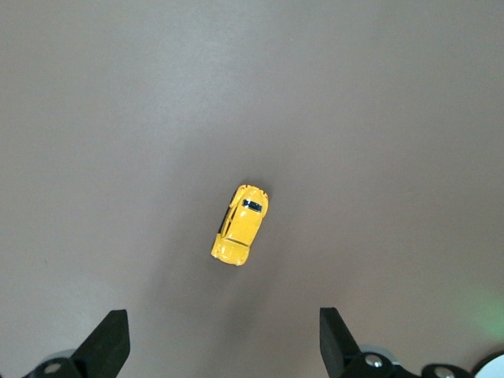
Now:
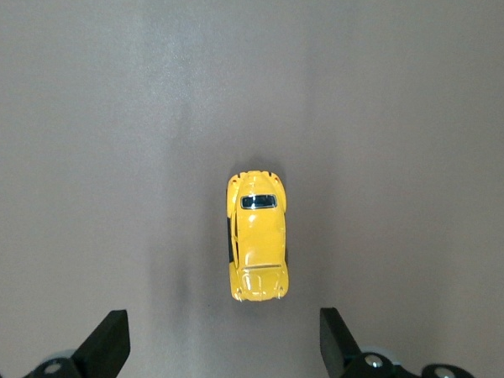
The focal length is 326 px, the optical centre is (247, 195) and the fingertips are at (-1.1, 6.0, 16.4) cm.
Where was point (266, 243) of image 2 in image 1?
[245, 230]
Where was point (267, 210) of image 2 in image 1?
[254, 212]
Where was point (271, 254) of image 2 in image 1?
[246, 237]
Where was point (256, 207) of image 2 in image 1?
[248, 207]
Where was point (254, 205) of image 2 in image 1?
[247, 206]
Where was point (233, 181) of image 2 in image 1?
[242, 188]
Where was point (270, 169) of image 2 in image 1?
[265, 189]
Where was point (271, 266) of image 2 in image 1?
[242, 244]
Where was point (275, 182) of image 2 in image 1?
[265, 199]
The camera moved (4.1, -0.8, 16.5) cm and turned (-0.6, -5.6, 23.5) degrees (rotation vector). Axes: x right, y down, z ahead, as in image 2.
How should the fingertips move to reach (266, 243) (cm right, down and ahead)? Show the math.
Match in image 1: (245, 230)
Lens distortion: small
Corrected for the turn = (245, 230) rotated by (0.6, 5.6, -23.5) degrees = (290, 218)
Disparity in y = 218 - 243 = -25 px
Pixels from centre = 218 - 195 = 23 px
Depth = (focal length × move down - pixels from centre × move ahead) / disparity = (326 × (-0.8) - 23 × 16.5) / (-25) = (-260.8 - 379.5) / (-25) = -640.3 / (-25) = 25.6 cm
Right of the camera = (x - centre x) × depth / focal length = (266 - 247) × 25.6 / 326 = 1.5 cm
Down from the camera = (y - centre y) × depth / focal length = (243 - 195) × 25.6 / 326 = 3.8 cm
From the fingertips = (right, down, depth) - fingertips = (1.5, 3.8, 25.6) - (-1.1, 6.0, 16.4) = (2.6, -2.2, 9.2) cm
Is that point where the fingertips would close? no
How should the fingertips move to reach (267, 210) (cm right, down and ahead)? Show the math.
Match in image 1: (254, 212)
Lens distortion: small
Corrected for the turn = (254, 212) rotated by (0.6, 5.6, -23.5) degrees = (291, 198)
Disparity in x = 291 - 267 = 24 px
Pixels from centre = 291 - 247 = 44 px
Depth = (focal length × move right - pixels from centre × move ahead) / disparity = (326 × 4.1 - 44 × 16.5) / 24 = (1336.6 - 726) / 24 = 610.6 / 24 = 25.4 cm
Right of the camera = (x - centre x) × depth / focal length = (267 - 247) × 25.4 / 326 = 1.6 cm
Down from the camera = (y - centre y) × depth / focal length = (210 - 195) × 25.4 / 326 = 1.2 cm
From the fingertips = (right, down, depth) - fingertips = (1.6, 1.2, 25.4) - (-1.1, 6.0, 16.4) = (2.7, -4.8, 9.0) cm
Is that point where the fingertips would close? no
